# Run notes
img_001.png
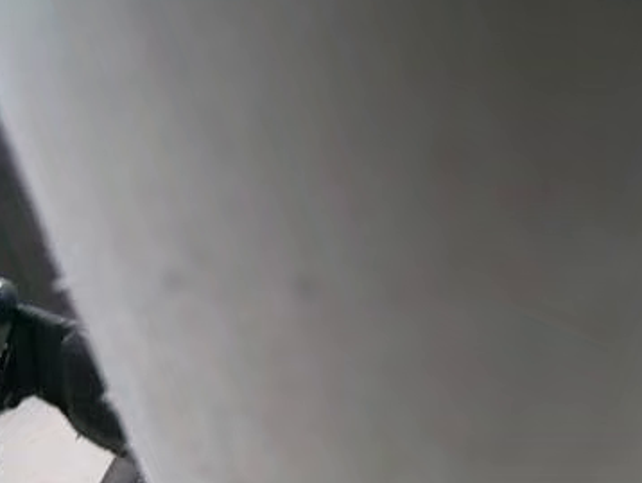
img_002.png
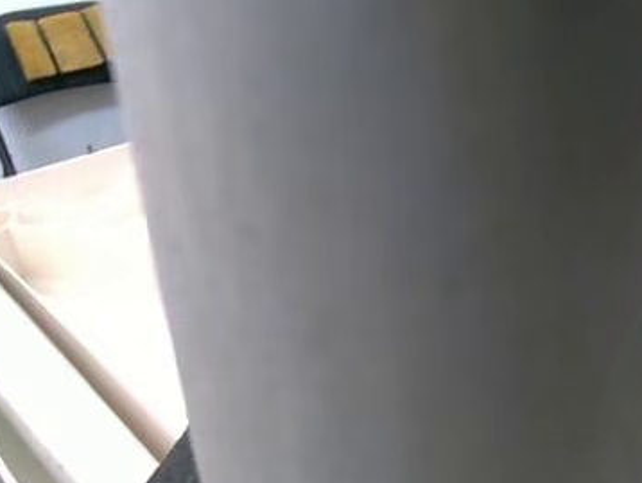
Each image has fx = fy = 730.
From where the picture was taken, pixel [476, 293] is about 4.4 centimeters away.
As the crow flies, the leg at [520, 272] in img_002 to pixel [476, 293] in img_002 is 0.3 centimeters.
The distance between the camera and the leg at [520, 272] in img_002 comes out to 4.4 centimeters.
